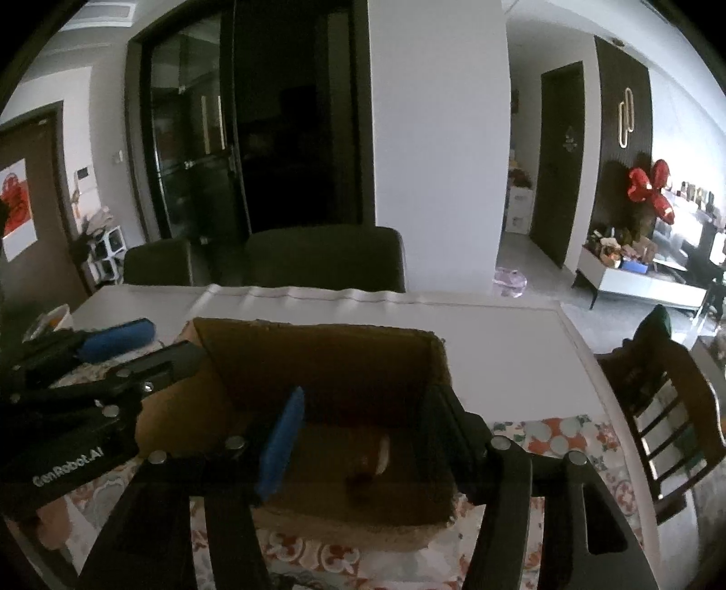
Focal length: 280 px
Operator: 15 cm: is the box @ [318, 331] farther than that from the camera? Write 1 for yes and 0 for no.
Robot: 1
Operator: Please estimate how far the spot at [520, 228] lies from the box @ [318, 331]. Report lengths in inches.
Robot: 137.0 in
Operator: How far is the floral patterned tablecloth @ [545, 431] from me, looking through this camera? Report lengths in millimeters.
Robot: 275 mm
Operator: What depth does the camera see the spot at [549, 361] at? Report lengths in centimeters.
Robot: 37.1 cm
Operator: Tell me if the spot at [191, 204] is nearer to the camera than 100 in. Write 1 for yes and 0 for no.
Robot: 1
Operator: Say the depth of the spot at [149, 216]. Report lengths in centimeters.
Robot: 137.5 cm
